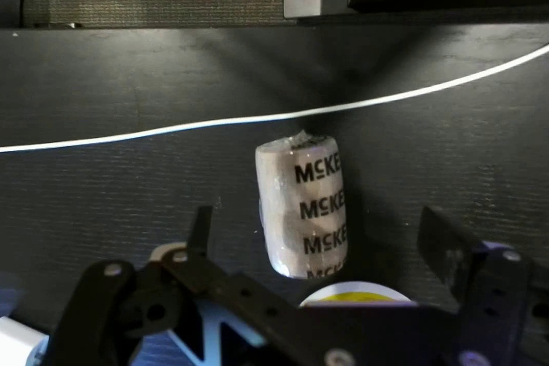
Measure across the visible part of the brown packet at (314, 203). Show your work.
Physical size ~ 5.1 cm
Opposite edges: (260, 208), (345, 201)
Apparent size = sqrt((345 - 260)**2 + (208 - 201)**2) = 85 px
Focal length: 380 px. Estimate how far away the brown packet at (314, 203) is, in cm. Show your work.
Distance from the camera = focal length * physical size / apparent size = 380 * 5.1 / 85 = 22.8 cm
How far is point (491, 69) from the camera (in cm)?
22.5
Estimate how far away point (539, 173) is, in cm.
23.4
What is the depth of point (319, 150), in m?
0.211
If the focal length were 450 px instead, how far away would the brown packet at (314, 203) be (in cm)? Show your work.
Distance from the camera = focal length * physical size / apparent size = 450 * 5.1 / 85 = 27.0 cm
